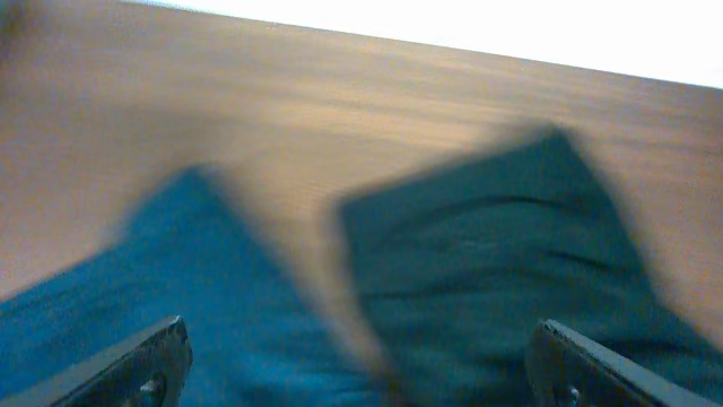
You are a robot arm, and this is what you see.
What's the distance from my viewpoint to the surface at [710, 113]?
a) 245.9 cm
b) 141.0 cm
c) 80.8 cm
d) 46.3 cm
d) 46.3 cm
distance from camera to the surface at [84, 230]?
a) 17.0 cm
b) 36.0 cm
b) 36.0 cm
What margin of depth does the surface at [266, 91] have over the surface at [115, 300]?
a) 10.0 cm
b) 4.7 cm
c) 21.0 cm
a) 10.0 cm
Please compute the straight-line distance between the surface at [115, 300] and the surface at [710, 113].
a) 35.1 cm
b) 71.1 cm
c) 50.0 cm
d) 24.7 cm
b) 71.1 cm
